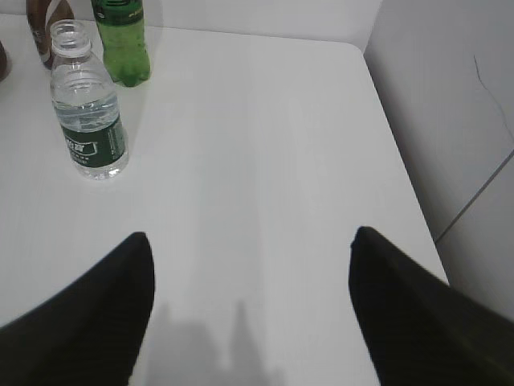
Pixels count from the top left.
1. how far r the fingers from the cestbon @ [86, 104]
29.8 cm.
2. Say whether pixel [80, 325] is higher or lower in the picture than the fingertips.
Lower.
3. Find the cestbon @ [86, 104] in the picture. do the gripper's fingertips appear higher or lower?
Lower.
